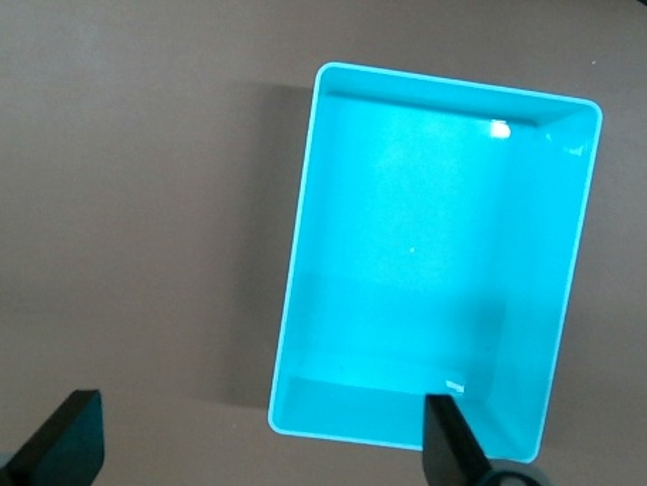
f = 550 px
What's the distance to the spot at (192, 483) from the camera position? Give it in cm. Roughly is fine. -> It's roughly 60 cm from the lens.
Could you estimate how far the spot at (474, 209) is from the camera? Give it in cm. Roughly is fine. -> 57 cm.
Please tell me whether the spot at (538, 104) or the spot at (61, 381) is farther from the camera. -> I'd go with the spot at (61, 381).
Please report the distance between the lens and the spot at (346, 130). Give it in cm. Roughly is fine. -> I'd say 55 cm.
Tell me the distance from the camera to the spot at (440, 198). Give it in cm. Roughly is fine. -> I'd say 56 cm.
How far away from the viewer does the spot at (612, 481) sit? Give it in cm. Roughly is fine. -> The spot at (612, 481) sits about 62 cm away.
